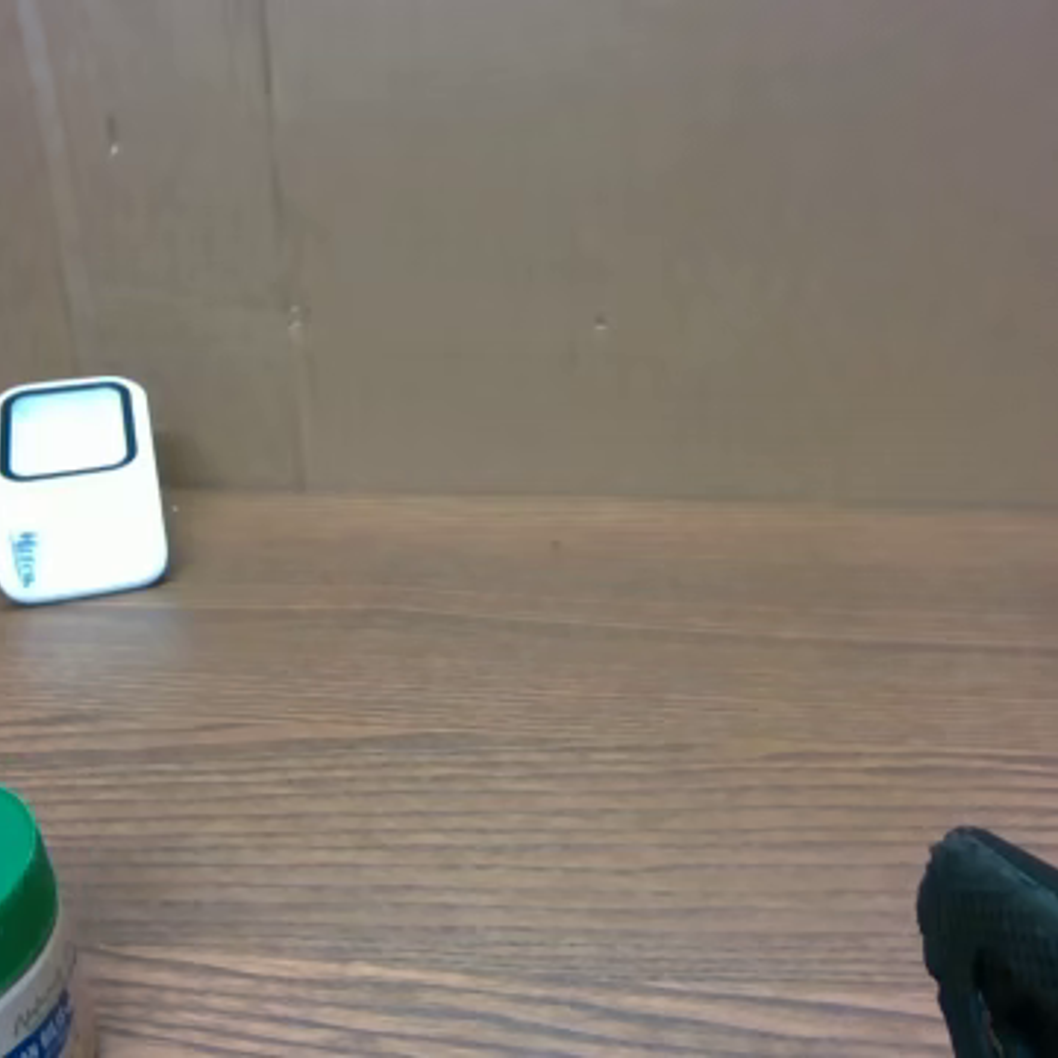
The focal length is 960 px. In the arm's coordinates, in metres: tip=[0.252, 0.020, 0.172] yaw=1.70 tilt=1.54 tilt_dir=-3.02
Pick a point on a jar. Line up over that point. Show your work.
Jar: pixel (22, 1012)
Where the gripper would land: below the picture
Offset right in the picture ≈ -0.110 m
Offset up in the picture ≈ 0.085 m
Picture right, in the arm's axes = (cos(yaw), sin(yaw)) = (cos(1.70), sin(1.70)) = (-0.129, 0.992)
Picture up, in the arm's axes = (-sin(yaw), cos(yaw)) = (-0.992, -0.129)
Move = offset right * picture right + offset up * picture up = -0.110 * (-0.129, 0.992) + 0.085 * (-0.992, -0.129) = (-0.070, -0.120) m
Goal = tip + move = (0.252, 0.020) + (-0.070, -0.120) = (0.182, -0.100) m
Distance to move = sqrt((-0.070)^2 + (-0.120)^2) = 0.139 m
Lined up before moving (within 0.02 m)? 0.139 >= 0.02, so no
